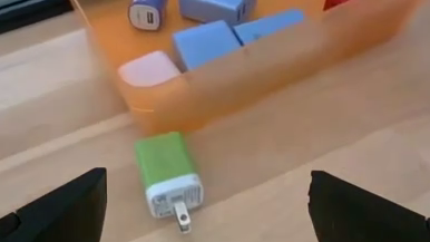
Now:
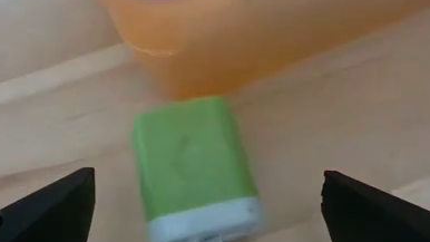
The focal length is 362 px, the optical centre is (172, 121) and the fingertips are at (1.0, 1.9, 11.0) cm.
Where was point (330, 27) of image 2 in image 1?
[234, 97]
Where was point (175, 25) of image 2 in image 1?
[154, 98]
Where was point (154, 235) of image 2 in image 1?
[148, 197]
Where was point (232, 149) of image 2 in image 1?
[185, 154]
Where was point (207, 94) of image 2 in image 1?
[172, 131]
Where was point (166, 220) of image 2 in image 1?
[153, 186]
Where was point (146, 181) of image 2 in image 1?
[141, 171]
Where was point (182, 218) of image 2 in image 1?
[161, 185]
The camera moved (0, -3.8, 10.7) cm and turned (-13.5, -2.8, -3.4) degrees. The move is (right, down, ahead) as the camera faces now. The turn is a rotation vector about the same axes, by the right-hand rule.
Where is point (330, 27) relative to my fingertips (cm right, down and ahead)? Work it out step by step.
Same point in image 1: (234, 97)
Lens distortion: small
Corrected for the turn = (234, 97) rotated by (13.5, 2.8, 3.4) degrees = (260, 12)
Disparity in x = 260 - 330 = -70 px
Pixels from centre = 260 - 172 = 88 px
Depth = (focal length * move right - pixels from centre * move ahead) / disparity = (362 * 0 - 88 * 10.7) / (-70) = (0 - 941.6) / (-70) = -941.6 / (-70) = 13.5 cm
Right of the camera = (x - centre x) * depth / focal length = (330 - 172) * 13.5 / 362 = 5.9 cm
Down from the camera = (y - centre y) * depth / focal length = (27 - 121) * 13.5 / 362 = -3.5 cm
From the fingertips = (right, down, depth) - fingertips = (5.9, -3.5, 13.5) - (1.0, 1.9, 11.0) = (4.9, -5.4, 2.5) cm
Between the fingers? no
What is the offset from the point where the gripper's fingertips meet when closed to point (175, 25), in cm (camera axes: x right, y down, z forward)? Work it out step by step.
Same point in image 1: (154, 98)
Lens distortion: small, but the point shifts too little to triangulate reliably
Depth by eye ~ 9.5 cm
Right of the camera = (x - centre x) * depth / focal length = (175 - 172) * 9.5 / 362 = 0.1 cm
Down from the camera = (y - centre y) * depth / focal length = (25 - 121) * 9.5 / 362 = -2.5 cm
From the fingertips = (right, down, depth) - fingertips = (0.1, -2.5, 9.5) - (1.0, 1.9, 11.0) = (-0.9, -4.4, -1.5) cm
Between the fingers? no
